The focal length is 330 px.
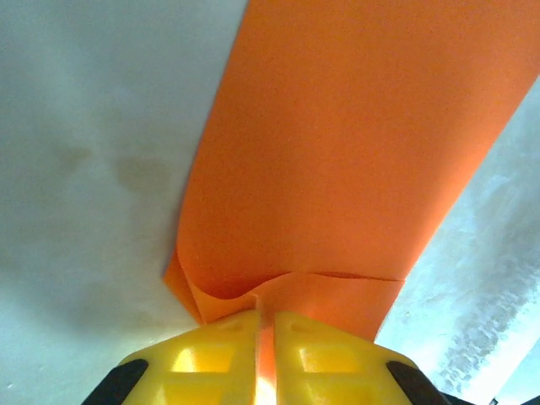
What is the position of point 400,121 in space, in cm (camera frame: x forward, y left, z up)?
(8.2, -3.4, 2.1)

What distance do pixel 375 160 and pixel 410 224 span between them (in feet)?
0.113

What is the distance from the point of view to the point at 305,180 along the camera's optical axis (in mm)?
76

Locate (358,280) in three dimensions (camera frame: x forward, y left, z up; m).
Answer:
(0.107, -0.030, -0.024)

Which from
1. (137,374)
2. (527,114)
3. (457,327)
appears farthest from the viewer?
(457,327)

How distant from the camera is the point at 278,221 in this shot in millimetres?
78

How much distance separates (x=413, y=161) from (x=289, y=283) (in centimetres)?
4.8

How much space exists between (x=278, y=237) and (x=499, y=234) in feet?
0.519

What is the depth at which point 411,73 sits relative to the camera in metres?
0.076

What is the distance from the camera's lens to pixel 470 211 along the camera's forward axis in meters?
0.143

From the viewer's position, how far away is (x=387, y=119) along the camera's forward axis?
0.079 metres

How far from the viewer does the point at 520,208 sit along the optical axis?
17.8 centimetres

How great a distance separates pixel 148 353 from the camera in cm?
6.6

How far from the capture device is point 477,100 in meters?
0.093

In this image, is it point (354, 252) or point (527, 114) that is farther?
point (527, 114)

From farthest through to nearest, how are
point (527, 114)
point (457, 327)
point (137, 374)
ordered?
point (457, 327), point (527, 114), point (137, 374)

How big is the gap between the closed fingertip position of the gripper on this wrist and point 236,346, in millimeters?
25

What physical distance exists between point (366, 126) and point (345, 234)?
0.101ft

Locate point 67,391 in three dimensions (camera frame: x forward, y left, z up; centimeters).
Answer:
(7.0, 4.2, -4.0)

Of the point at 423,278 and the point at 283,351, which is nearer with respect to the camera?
the point at 283,351

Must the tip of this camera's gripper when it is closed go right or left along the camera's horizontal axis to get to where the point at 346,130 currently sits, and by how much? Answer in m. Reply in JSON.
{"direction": "right", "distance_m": 0.018}

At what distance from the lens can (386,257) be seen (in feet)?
0.360

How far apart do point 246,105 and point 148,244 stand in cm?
3.3

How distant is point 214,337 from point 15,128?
0.176 feet

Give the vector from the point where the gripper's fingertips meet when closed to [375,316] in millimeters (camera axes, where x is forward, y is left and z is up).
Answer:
(33, -42, -8)

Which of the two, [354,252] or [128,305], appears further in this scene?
[354,252]

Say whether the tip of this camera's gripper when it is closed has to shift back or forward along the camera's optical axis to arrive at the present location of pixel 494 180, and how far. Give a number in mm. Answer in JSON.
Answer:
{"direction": "forward", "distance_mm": 49}
